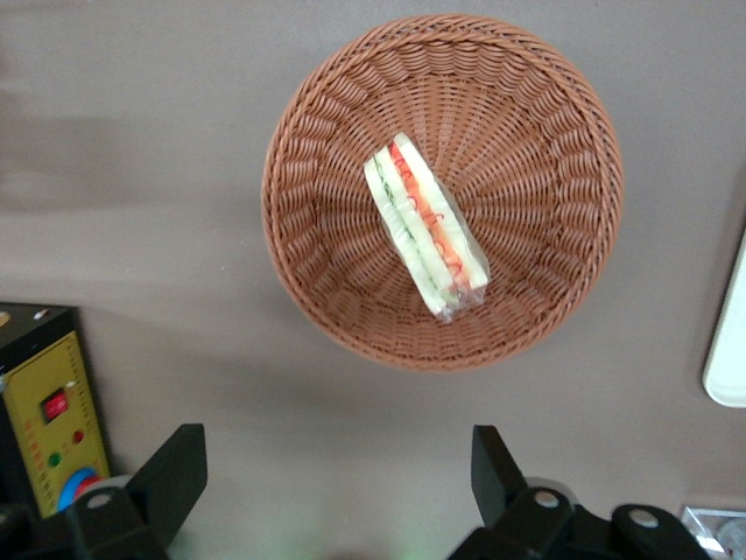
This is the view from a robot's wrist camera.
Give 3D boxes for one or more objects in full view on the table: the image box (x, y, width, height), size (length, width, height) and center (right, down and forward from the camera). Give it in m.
1. clear plastic object: [364, 133, 126, 189]; [0.119, 0.053, 0.129]; [0.040, -0.051, 0.362] m

